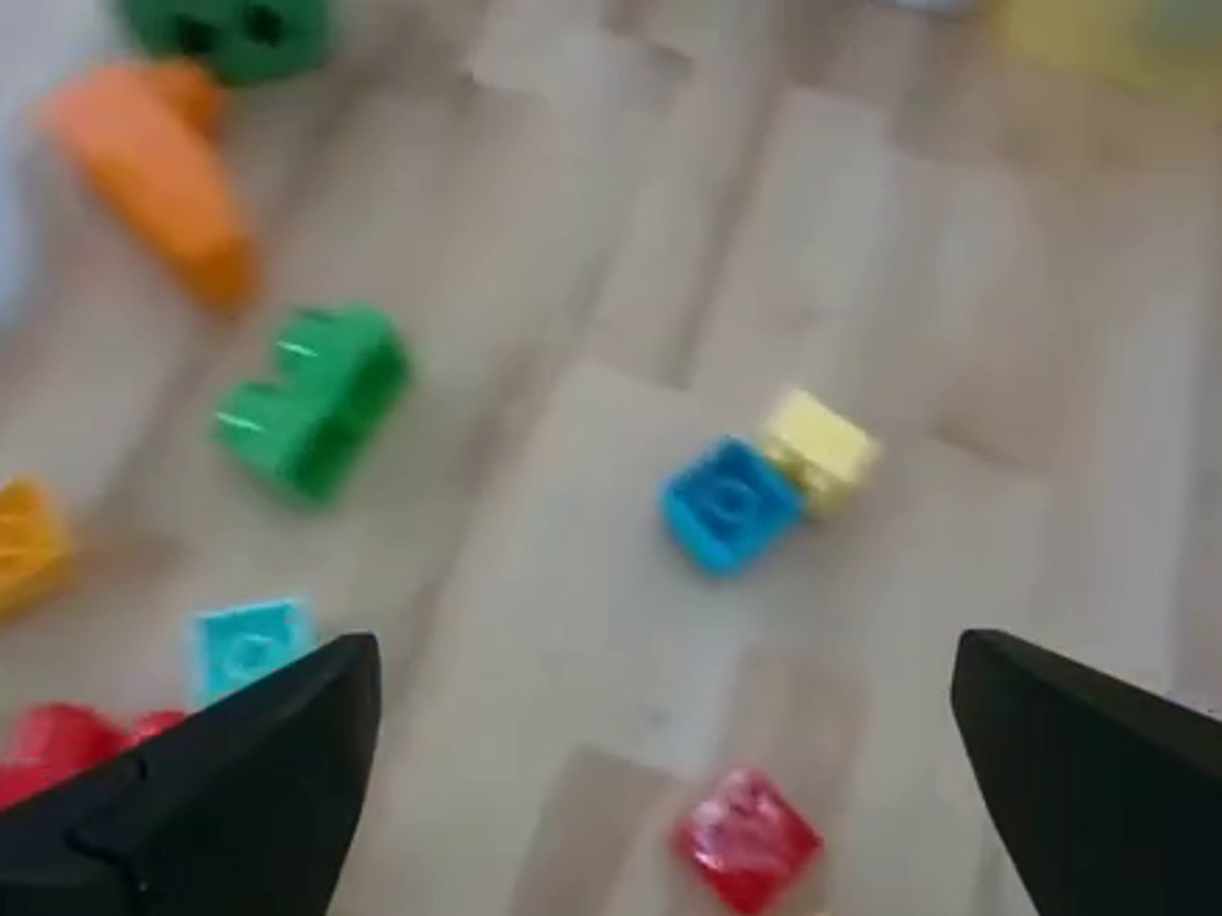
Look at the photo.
Which one, the red block at (744, 833) or the green block at (313, 402), is not the leftmost of the two?
Answer: The red block.
Suppose a robot must pull the green block at (313, 402), not push it, so it ends up further off-centre in the image. Which side of the green block at (313, 402) should the gripper hold, right or left?
Answer: Left.
